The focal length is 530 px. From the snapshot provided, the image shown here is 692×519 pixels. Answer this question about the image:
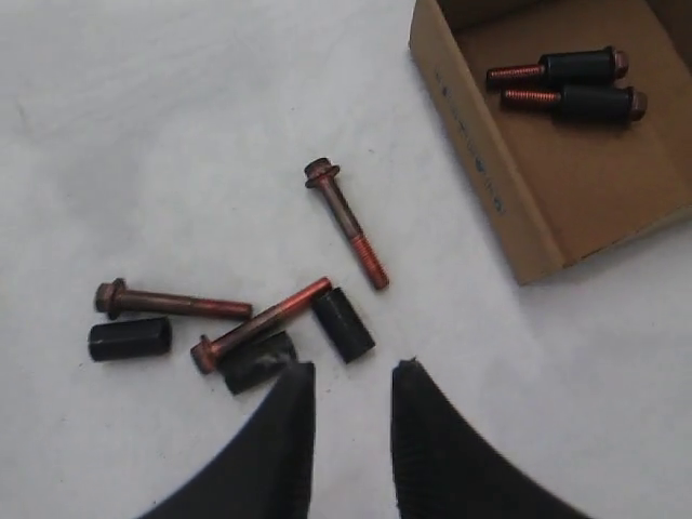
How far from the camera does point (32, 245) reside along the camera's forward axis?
0.866ft

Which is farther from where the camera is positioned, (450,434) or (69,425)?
(69,425)

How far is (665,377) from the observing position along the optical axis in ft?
0.860

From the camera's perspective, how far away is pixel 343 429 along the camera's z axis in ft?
0.823

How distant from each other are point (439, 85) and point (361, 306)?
4.57 inches

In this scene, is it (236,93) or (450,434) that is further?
(236,93)

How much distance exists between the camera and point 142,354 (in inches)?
9.73

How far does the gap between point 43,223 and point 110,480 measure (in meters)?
0.128

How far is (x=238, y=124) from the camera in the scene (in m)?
0.280

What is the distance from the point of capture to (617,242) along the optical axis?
0.239 meters

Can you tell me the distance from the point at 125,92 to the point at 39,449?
0.590ft

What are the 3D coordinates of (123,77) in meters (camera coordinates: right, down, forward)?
(-0.122, -0.085, 0.284)

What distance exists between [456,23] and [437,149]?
69mm

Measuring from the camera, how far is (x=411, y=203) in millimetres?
274

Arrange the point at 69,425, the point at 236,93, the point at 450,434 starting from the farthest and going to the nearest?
the point at 236,93, the point at 69,425, the point at 450,434

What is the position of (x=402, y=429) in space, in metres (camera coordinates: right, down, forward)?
(0.009, 0.035, 0.096)

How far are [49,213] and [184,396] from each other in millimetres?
115

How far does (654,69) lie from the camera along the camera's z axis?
0.296m

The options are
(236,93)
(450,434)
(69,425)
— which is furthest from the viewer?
(236,93)

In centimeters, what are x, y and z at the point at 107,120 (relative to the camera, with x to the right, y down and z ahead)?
(-12.8, -6.0, 27.9)

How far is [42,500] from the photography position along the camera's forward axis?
24.0cm

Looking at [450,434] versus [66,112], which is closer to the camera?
[450,434]

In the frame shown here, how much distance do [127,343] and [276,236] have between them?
8.5cm
